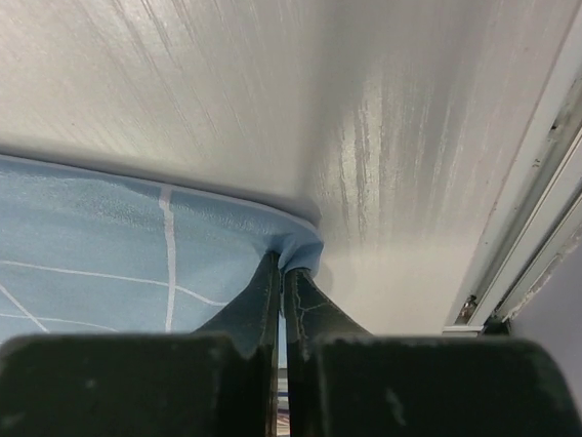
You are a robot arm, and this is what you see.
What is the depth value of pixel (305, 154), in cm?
Its depth is about 10 centimetres.

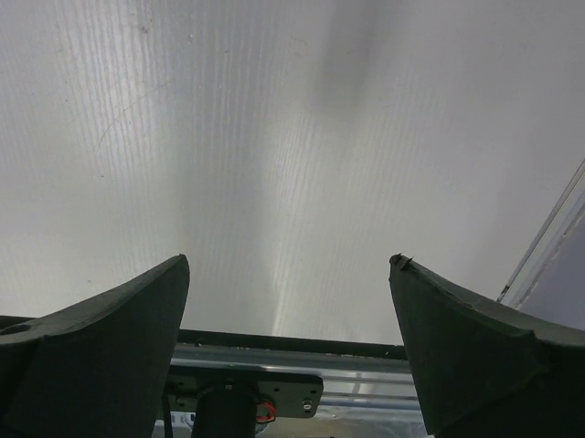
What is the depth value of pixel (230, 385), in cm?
Its depth is about 36 centimetres.

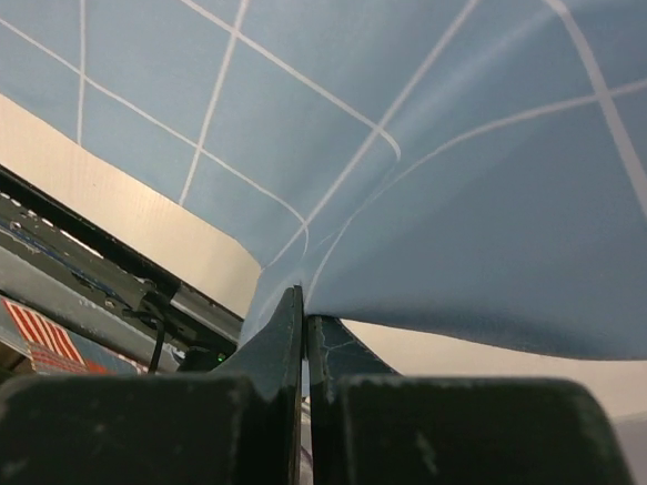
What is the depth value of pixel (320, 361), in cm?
Its depth is about 8 centimetres.

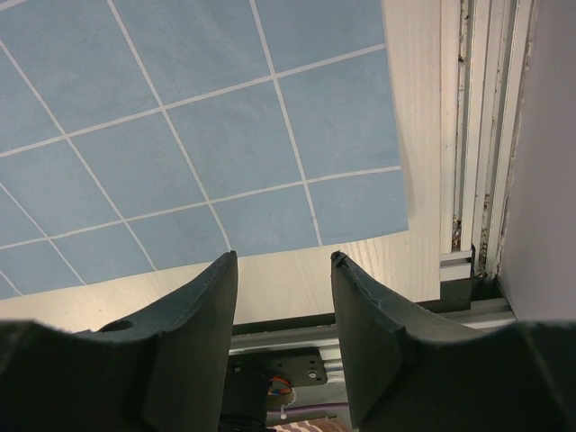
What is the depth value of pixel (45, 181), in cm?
Its depth is about 29 centimetres.

